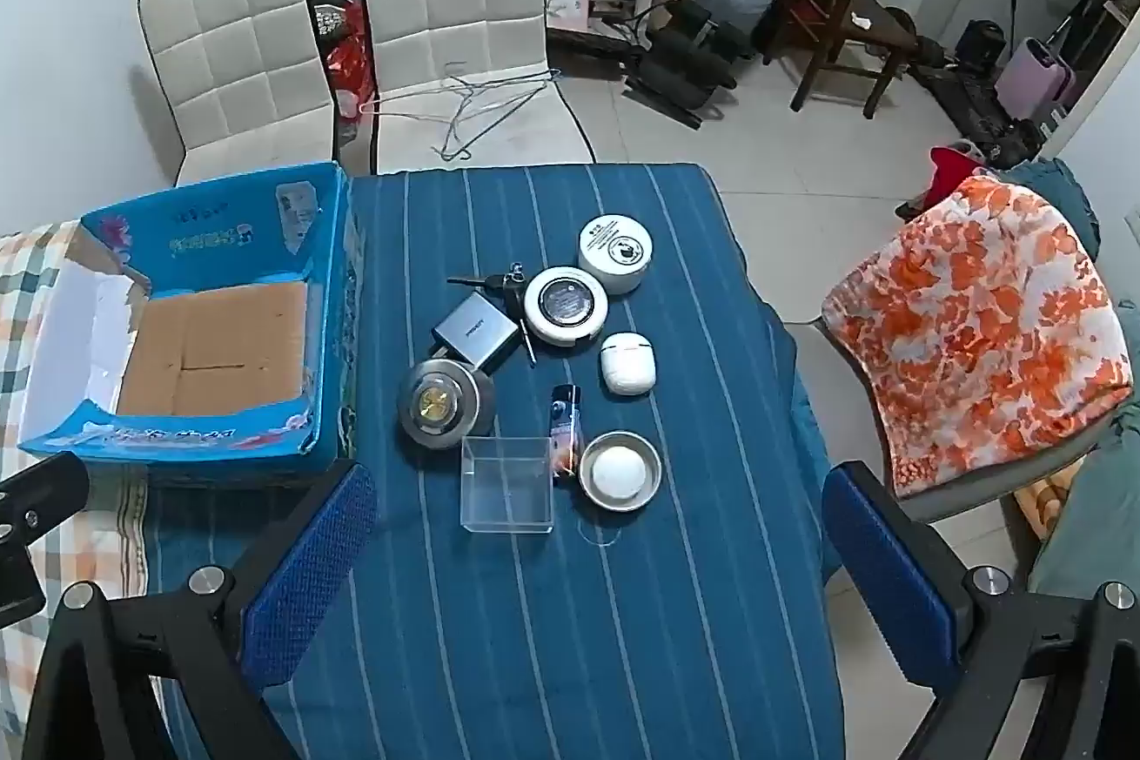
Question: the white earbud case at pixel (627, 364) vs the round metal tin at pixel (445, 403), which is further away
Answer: The white earbud case, it's more distant.

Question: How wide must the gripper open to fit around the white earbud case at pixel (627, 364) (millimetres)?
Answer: 47 mm, roughly.

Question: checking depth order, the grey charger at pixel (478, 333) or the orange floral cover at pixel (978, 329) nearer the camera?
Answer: The grey charger sits closer.

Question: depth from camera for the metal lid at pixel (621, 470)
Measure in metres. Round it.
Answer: I'd estimate 0.40 m.

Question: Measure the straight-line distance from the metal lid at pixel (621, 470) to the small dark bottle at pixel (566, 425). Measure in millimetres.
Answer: roughly 58 mm

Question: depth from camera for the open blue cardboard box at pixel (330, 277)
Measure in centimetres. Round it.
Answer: Maybe 35 cm.

